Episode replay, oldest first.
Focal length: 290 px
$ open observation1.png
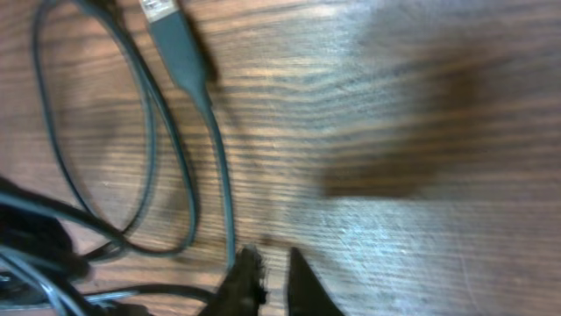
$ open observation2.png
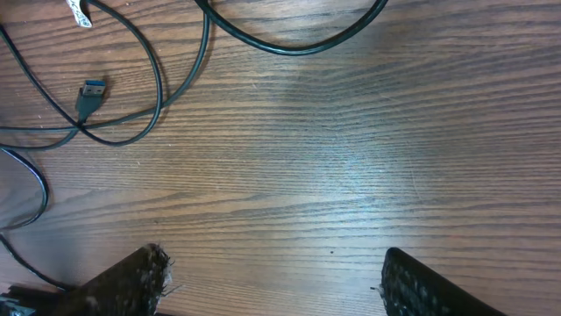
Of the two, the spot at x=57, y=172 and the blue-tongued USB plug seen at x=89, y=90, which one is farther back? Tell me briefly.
the spot at x=57, y=172
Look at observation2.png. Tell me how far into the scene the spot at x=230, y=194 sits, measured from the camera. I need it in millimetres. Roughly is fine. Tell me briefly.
Around 233 millimeters.
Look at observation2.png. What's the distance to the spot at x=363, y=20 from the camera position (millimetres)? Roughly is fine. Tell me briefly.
About 142 millimeters from the camera.
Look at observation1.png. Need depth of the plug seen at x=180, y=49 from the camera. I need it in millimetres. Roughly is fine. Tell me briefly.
108 millimeters, roughly.
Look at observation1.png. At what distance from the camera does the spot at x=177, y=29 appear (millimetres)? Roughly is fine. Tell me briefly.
Somewhere near 106 millimeters.
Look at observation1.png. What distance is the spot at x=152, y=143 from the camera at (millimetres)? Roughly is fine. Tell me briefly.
Estimated at 138 millimeters.
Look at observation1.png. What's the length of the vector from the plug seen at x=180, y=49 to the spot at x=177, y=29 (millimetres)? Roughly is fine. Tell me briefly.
It's about 7 millimeters.
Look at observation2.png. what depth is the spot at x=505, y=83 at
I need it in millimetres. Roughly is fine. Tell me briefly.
The spot at x=505, y=83 sits about 142 millimeters away.
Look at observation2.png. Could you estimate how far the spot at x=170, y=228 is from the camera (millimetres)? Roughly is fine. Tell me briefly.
Looks like 279 millimeters.
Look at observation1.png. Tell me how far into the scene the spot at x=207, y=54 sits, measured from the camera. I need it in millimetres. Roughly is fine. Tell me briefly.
The camera is 111 millimeters from the spot at x=207, y=54.
